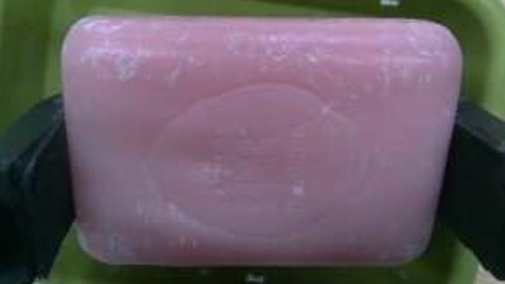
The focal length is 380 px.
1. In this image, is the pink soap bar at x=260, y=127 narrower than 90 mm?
yep
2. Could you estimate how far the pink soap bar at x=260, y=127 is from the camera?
68 mm
